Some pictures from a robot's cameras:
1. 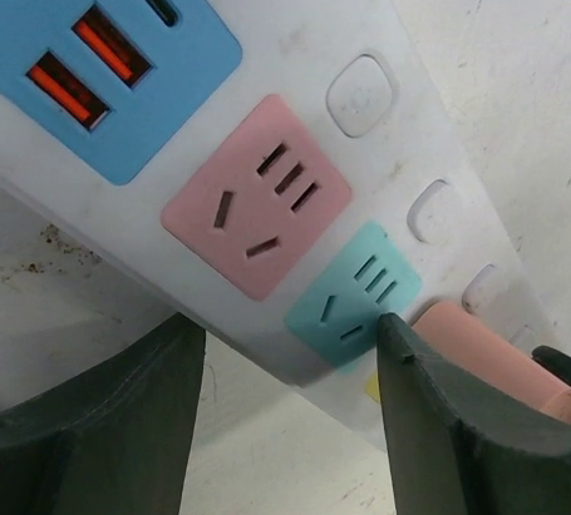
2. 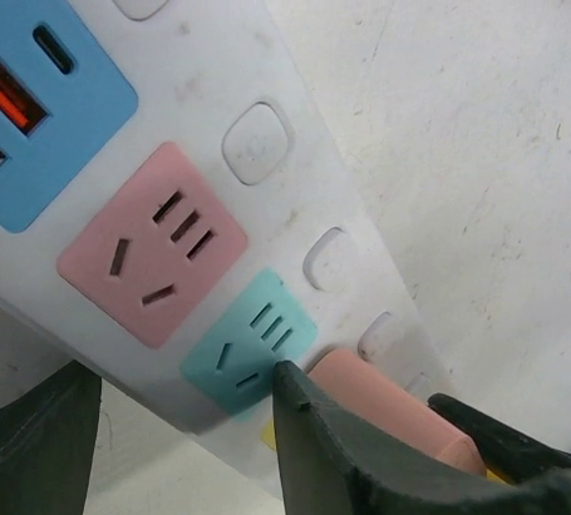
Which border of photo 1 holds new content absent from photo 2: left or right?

left

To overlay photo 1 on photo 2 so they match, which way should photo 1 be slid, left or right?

left

